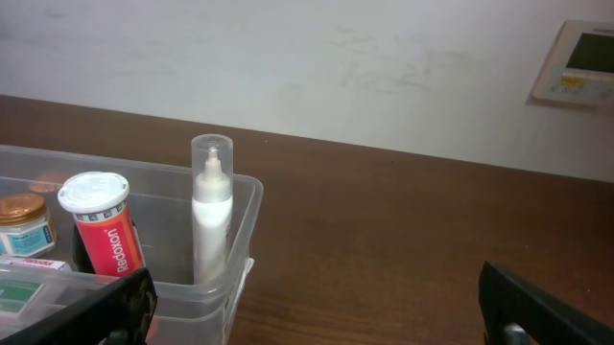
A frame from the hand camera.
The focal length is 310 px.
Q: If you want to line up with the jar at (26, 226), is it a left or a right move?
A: left
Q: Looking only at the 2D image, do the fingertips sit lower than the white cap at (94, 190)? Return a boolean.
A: true
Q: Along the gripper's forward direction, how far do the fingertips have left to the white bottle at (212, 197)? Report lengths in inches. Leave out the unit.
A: 5.3
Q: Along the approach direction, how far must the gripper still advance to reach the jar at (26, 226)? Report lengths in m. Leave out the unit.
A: 0.159
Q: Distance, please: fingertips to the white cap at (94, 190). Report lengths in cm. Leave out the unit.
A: 15.3
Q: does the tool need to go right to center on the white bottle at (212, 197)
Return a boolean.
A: false
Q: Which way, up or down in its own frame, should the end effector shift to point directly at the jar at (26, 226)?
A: down
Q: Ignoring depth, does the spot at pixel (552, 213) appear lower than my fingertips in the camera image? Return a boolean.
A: false
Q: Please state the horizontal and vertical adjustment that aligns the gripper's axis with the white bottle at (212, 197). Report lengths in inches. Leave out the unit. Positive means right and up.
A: -2.8, -1.8
